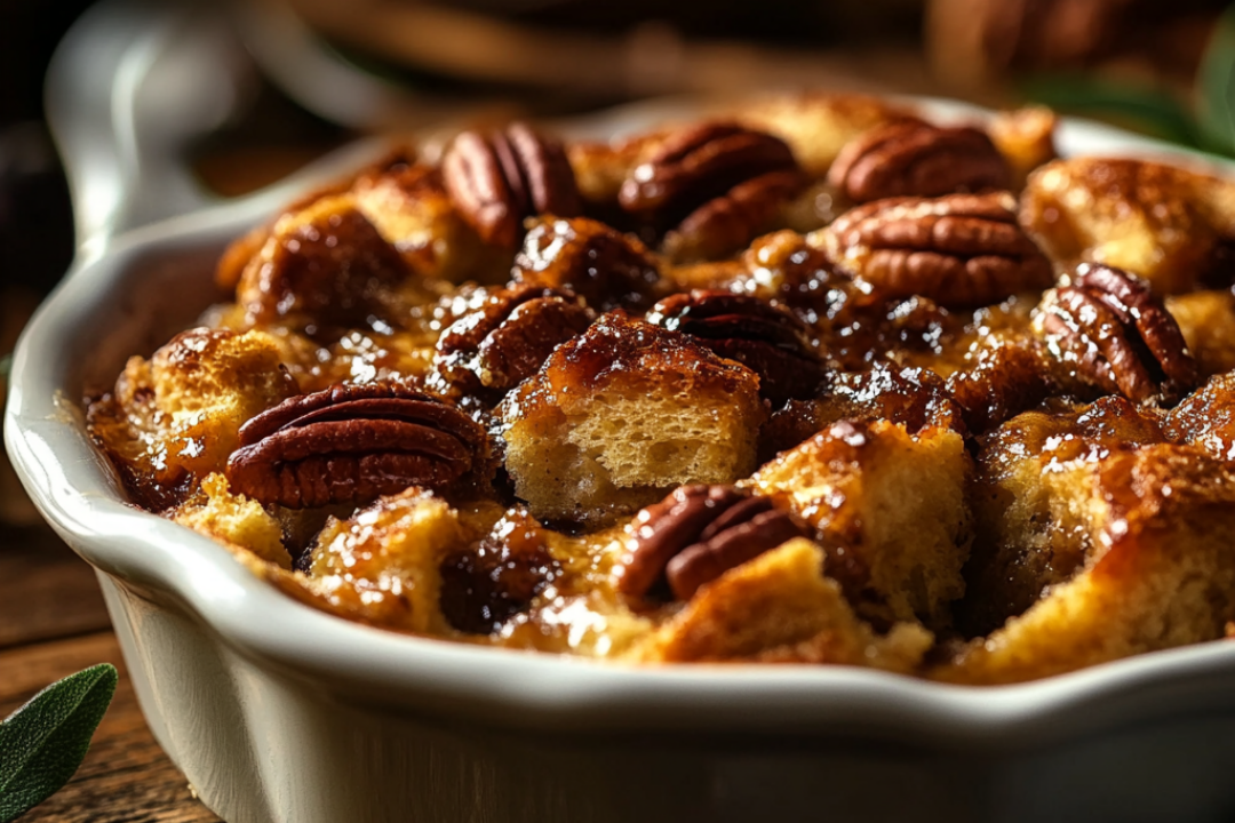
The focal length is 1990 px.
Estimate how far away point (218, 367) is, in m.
0.26
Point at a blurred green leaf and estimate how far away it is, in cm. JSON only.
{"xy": [1117, 105], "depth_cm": 41.4}
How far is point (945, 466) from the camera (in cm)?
23.8
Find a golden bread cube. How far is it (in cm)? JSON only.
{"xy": [782, 620], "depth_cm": 21.1}
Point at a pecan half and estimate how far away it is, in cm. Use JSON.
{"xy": [355, 447], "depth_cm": 23.9}
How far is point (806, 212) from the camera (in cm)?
30.2
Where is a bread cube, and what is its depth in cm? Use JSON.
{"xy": [627, 421], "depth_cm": 24.2}
